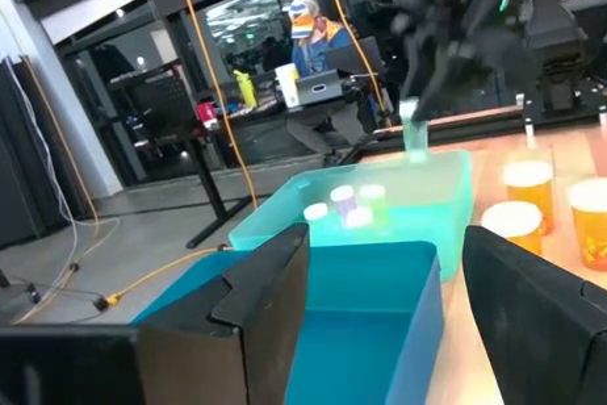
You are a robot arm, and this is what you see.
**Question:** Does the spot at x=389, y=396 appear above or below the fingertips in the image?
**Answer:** Below.

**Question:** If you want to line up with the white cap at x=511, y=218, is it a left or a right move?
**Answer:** Right.

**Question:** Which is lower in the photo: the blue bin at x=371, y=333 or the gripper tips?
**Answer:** The blue bin at x=371, y=333.

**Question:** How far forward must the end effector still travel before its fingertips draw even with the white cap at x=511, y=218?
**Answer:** 23.5 cm.

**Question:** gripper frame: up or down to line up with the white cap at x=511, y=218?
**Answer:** Down.

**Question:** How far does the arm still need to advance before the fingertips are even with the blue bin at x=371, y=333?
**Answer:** 20.8 cm.

